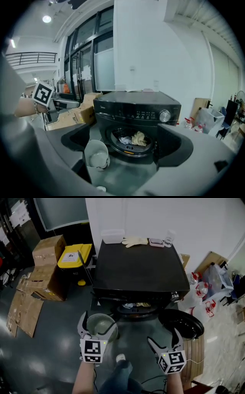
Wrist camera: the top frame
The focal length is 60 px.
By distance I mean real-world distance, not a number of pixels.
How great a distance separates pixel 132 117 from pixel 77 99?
307.7 centimetres

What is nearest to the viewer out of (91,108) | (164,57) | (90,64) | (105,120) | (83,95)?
(105,120)

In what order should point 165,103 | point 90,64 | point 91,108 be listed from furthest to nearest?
point 90,64 → point 91,108 → point 165,103

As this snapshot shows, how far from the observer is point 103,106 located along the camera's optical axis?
1.281 feet

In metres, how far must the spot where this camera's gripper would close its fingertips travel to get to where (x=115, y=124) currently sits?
0.316

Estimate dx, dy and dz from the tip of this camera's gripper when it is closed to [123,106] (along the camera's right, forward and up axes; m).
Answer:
(0.016, 0.222, 0.001)

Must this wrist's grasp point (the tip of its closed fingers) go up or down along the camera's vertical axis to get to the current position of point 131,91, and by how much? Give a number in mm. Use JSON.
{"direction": "up", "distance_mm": 127}

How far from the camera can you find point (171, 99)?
30.7cm

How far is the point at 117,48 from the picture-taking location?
0.977 meters

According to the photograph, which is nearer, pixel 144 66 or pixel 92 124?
pixel 144 66

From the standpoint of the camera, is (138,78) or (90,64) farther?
(90,64)

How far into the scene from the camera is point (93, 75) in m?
1.671

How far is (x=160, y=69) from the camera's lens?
0.841 meters

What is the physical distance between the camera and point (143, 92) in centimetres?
57.6

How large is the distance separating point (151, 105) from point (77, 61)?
2871 millimetres

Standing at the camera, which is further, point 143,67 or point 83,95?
point 83,95

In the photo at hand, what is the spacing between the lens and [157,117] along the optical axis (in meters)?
0.275

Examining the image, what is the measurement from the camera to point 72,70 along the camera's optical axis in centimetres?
207.5

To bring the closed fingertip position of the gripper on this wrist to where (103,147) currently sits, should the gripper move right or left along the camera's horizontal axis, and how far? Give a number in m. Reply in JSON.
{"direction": "left", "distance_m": 0.223}

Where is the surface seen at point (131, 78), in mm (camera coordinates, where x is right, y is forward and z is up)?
(182, 1065, 359)

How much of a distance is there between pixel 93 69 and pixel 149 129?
6.657ft

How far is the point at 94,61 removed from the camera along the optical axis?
5.231 feet

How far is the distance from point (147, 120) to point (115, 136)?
457 mm

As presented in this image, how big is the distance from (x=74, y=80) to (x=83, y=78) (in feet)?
2.367

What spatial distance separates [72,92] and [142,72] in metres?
3.159

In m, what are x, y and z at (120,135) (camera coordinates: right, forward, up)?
(-0.018, 0.610, -0.446)

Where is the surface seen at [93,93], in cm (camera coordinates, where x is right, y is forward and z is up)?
(-79.9, 150.9, 9.7)
